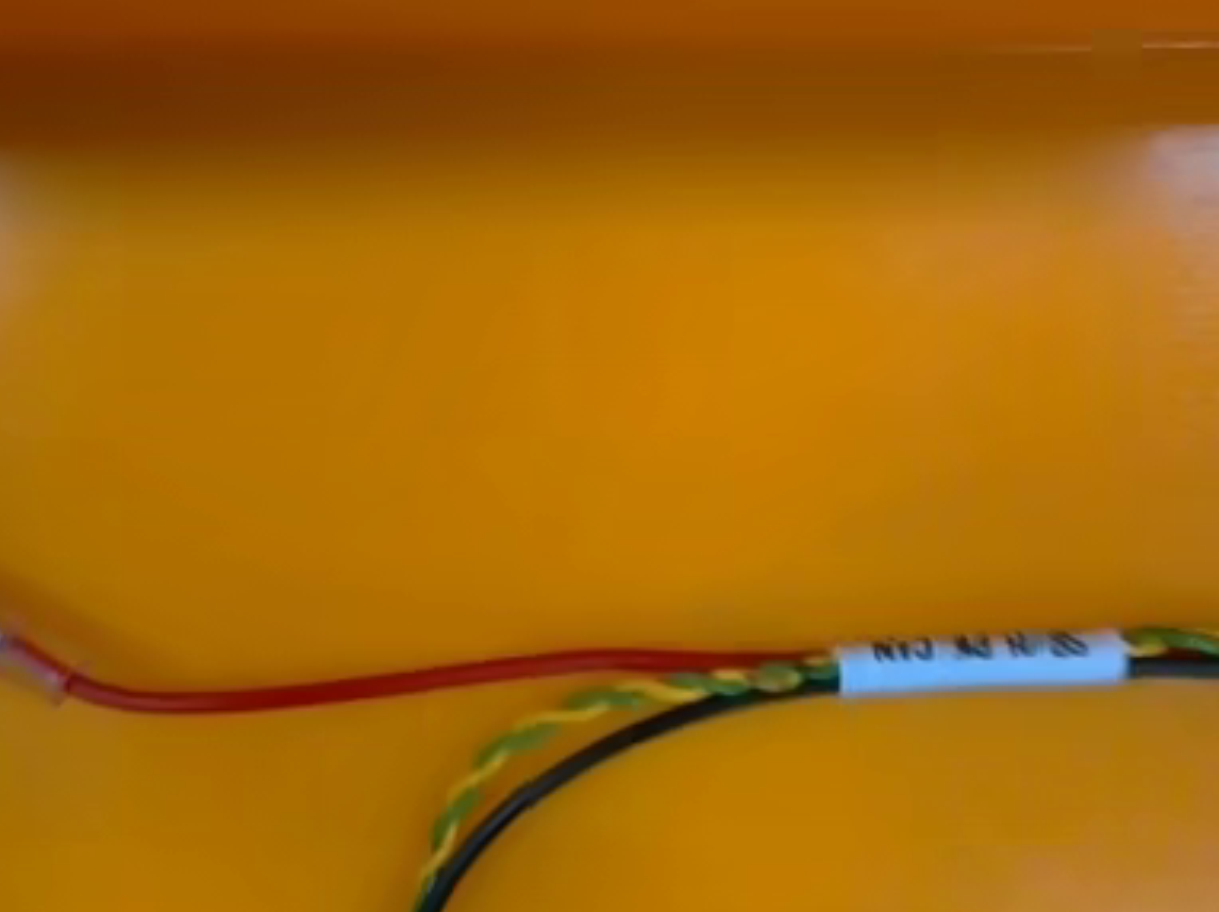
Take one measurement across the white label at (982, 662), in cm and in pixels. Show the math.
Actual size ≈ 2.3 cm
Opposite edges: (841, 670), (1125, 654)
Apparent size = √((1125 - 841)² + (670 - 654)²) = 284 px
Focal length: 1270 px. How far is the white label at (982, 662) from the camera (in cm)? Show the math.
Distance = focal length × actual size / apparent size = 1270 × 2.3 / 284 = 10.3 cm
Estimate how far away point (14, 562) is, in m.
0.110
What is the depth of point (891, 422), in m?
0.103
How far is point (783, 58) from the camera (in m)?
0.095
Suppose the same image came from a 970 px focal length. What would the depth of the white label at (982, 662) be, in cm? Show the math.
Distance = focal length × actual size / apparent size = 970 × 2.3 / 284 = 7.9 cm
